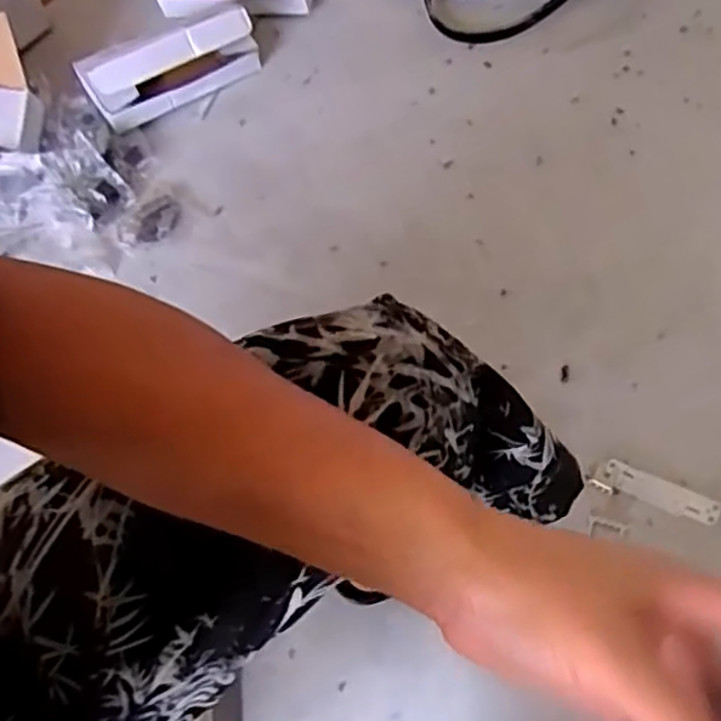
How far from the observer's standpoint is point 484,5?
3.772 ft

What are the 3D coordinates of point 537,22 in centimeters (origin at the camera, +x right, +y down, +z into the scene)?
(26.7, -48.8, 112.5)

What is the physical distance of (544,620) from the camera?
0.774ft

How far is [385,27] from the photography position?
1135 millimetres

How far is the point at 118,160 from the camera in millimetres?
1087

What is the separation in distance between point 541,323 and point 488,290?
7.8cm

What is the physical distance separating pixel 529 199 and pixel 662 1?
1.302 ft

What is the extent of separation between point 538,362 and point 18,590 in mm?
627

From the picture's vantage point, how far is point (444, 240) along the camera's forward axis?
973mm

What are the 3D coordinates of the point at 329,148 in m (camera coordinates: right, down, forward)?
(-0.030, -0.278, 1.066)

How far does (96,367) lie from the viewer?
30.3cm

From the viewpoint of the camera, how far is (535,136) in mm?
1024

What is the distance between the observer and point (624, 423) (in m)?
0.833

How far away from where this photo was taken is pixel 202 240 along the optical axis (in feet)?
3.338

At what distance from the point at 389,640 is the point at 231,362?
553 millimetres

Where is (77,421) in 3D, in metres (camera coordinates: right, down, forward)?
(-0.103, 0.025, 0.307)
